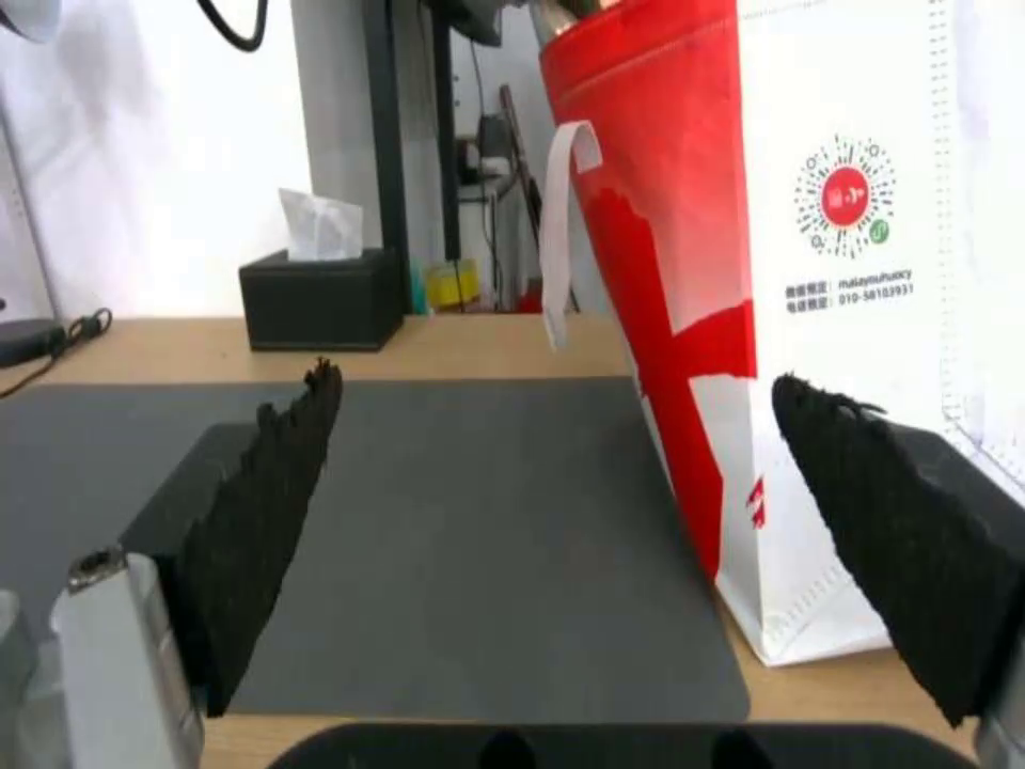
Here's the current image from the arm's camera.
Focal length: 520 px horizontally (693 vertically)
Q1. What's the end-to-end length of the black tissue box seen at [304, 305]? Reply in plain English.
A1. The real-world length of the black tissue box seen at [304, 305] comes to approximately 22.9 cm.

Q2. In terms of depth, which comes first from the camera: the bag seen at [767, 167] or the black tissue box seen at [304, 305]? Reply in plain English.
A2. In the comparison between the bag seen at [767, 167] and the black tissue box seen at [304, 305], the closer to the camera is the bag.

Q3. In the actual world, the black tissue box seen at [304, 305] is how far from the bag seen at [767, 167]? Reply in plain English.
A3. The 3D distance between the black tissue box seen at [304, 305] and the bag seen at [767, 167] comes to 64.6 cm.

